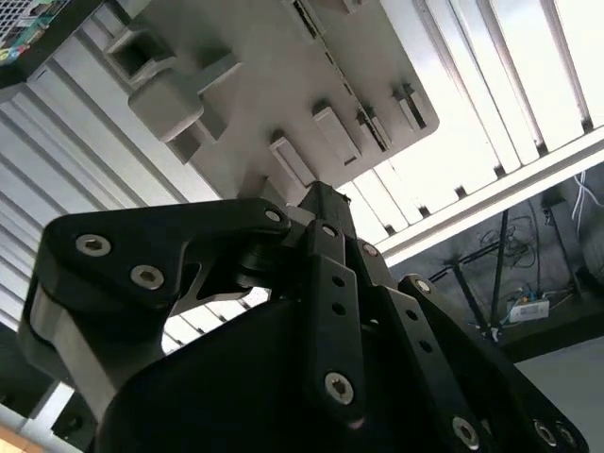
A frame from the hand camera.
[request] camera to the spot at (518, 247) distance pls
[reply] It's 137.1 centimeters away.
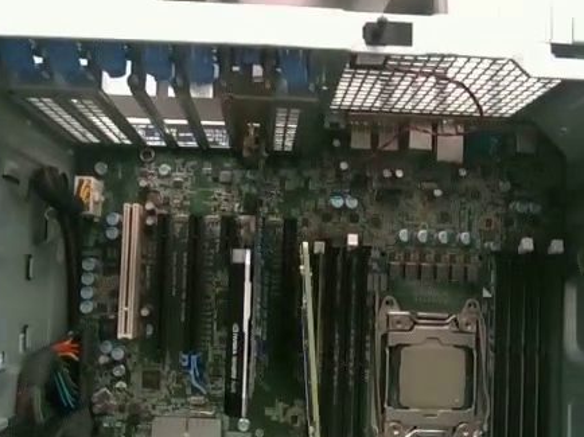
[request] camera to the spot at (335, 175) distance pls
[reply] It's 36.2 centimeters away.
